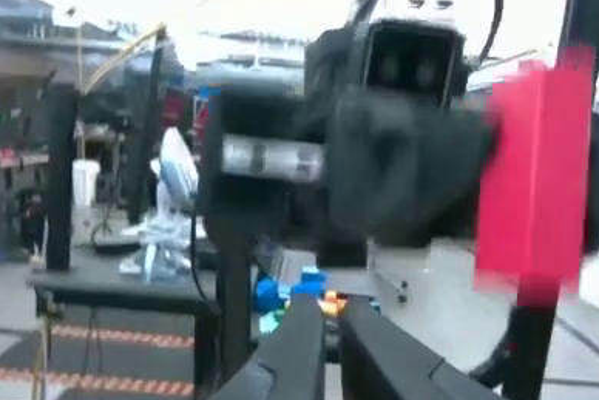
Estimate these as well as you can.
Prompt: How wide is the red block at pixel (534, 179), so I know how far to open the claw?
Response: around 1.0 inches

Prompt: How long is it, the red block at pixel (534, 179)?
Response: around 2.2 inches

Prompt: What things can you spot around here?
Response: Gripper fingers, black robotic equipment, a pinkish-red block, a dark table, clear plastic, small colourful pieces, a white bucket

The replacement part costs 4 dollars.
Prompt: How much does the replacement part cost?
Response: 4 dollars

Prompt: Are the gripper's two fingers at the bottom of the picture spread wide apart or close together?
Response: Close together

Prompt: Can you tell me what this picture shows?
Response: A blurry view of a workshop or lab from a robot gripper, with black robotic equipment, a bright pinkish-red block and a dark table holding clear plastic.

